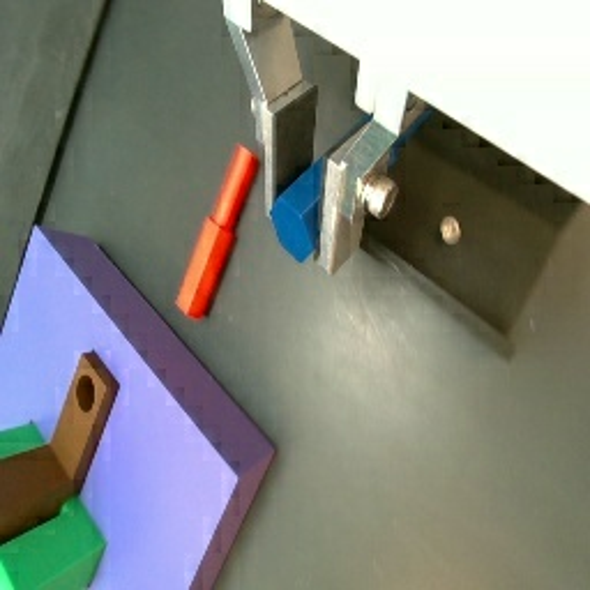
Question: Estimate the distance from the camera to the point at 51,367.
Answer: 11 in

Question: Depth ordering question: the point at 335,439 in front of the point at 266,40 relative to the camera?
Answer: no

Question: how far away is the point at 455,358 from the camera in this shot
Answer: 8 in

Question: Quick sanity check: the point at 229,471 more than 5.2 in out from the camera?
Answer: yes

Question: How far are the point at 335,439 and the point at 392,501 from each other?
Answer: 2 in

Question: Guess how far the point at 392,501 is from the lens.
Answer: 9 in

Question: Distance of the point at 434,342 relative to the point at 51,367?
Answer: 11 in

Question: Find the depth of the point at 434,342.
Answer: 9 in

